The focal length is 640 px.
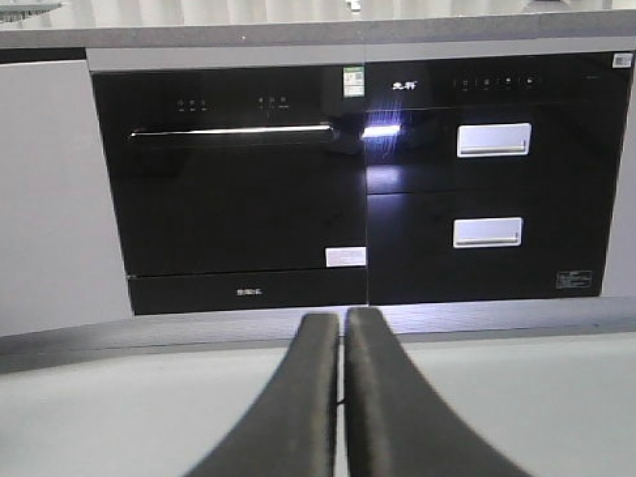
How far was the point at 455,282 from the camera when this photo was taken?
5.135ft

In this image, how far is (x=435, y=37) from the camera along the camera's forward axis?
1.298 metres

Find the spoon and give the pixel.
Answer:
(351, 1)

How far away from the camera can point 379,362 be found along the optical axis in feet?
0.223

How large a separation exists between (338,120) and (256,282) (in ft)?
1.484

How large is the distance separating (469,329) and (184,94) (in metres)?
0.909

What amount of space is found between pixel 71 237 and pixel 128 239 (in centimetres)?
12.6

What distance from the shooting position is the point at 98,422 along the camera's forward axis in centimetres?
145.5

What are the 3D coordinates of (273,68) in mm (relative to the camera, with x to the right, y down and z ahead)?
(-93, -354, 1333)

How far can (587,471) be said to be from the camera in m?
1.270

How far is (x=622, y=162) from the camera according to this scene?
1.425m

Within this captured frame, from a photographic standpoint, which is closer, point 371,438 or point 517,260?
point 371,438

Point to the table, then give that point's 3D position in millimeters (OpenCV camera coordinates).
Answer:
(196, 29), at (-245, -422, 1292)

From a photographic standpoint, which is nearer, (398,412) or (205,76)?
(398,412)

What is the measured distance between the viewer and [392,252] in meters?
1.534

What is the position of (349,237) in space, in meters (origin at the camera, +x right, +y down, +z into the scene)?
(0.073, -0.003, 1.516)

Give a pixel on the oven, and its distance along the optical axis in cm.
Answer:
(234, 178), 143.9 cm

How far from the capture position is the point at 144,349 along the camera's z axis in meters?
1.673

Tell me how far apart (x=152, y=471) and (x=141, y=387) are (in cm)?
27.0

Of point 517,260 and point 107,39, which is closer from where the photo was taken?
point 107,39
